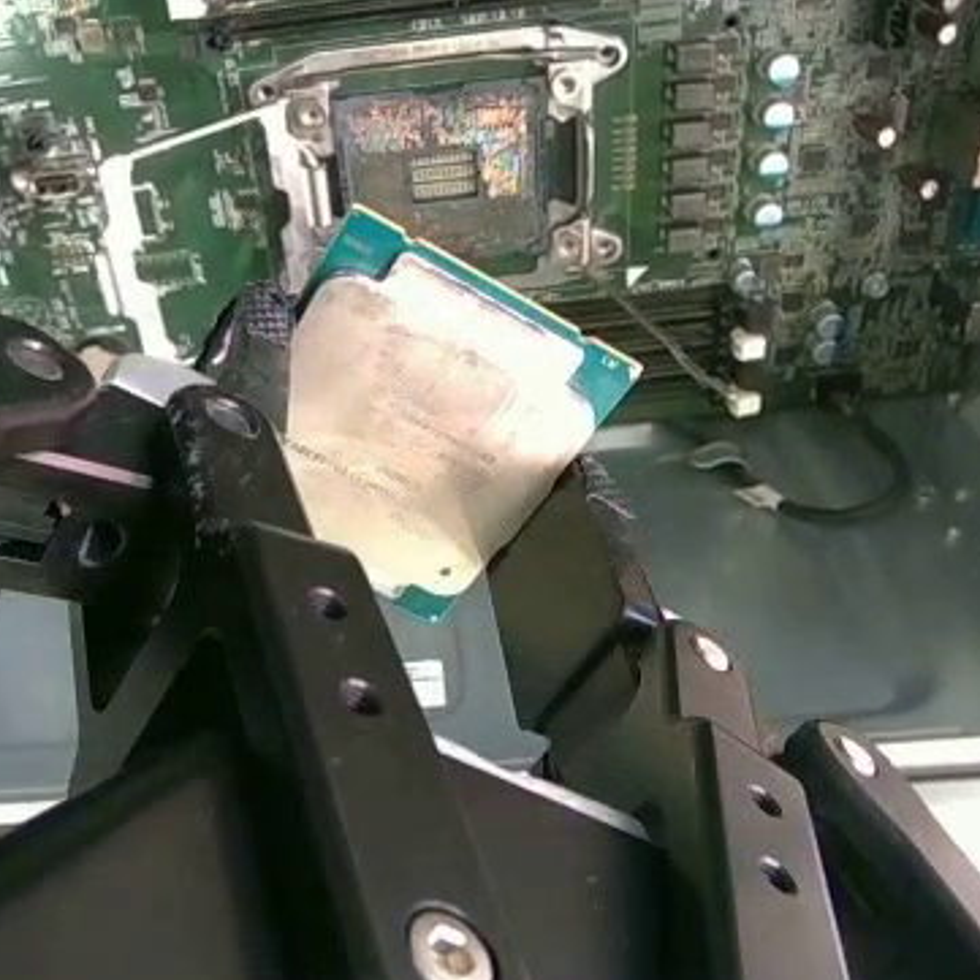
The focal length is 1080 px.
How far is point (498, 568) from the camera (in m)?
0.154
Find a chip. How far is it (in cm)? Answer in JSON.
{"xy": [441, 158], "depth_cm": 30.4}
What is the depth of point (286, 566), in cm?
8.8
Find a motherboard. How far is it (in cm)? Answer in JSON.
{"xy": [737, 101], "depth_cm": 29.4}
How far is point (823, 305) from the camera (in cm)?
33.0
